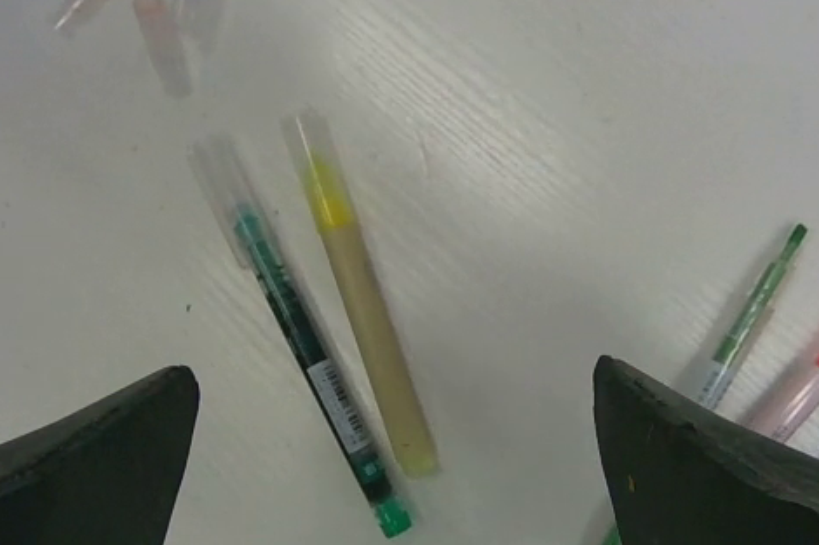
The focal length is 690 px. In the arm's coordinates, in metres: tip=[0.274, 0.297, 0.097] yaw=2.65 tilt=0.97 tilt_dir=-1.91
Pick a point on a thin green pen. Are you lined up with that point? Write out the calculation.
Thin green pen: pixel (724, 363)
Going straight down, the gripper lands at: (445, 366)
Offset right in the image ≈ 0.081 m
Offset up in the image ≈ 0.000 m
Image right, in the arm's axes = (cos(yaw), sin(yaw)) = (cos(2.65), sin(2.65)) = (-0.882, 0.472)
Image up, in the arm's axes = (-sin(yaw), cos(yaw)) = (-0.472, -0.882)
Move = offset right × image right + offset up × image up = 0.081 × (-0.882, 0.472) + 0.000 × (-0.472, -0.882) = (-0.071, 0.038) m
Target = tip + move = (0.274, 0.297) + (-0.071, 0.038) = (0.203, 0.335) m
Distance to move = √((-0.071)² + 0.038²) = 0.081 m
Lined up (within 0.02 m)? 0.081 ≥ 0.02, so no
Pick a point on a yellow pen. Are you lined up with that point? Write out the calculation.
Yellow pen: pixel (305, 131)
Going straight down, the gripper lands at: (445, 366)
Offset right in the image ≈ -0.045 m
Offset up in the image ≈ 0.076 m
Image right, in the arm's axes = (cos(yaw), sin(yaw)) = (cos(2.65), sin(2.65)) = (-0.882, 0.472)
Image up, in the arm's axes = (-sin(yaw), cos(yaw)) = (-0.472, -0.882)
Move = offset right × image right + offset up × image up = -0.045 × (-0.882, 0.472) + 0.076 × (-0.472, -0.882) = (0.004, -0.088) m
Target = tip + move = (0.274, 0.297) + (0.004, -0.088) = (0.278, 0.209) m
Distance to move = √(0.004² + (-0.088)²) = 0.088 m
Lined up (within 0.02 m)? 0.088 ≥ 0.02, so no
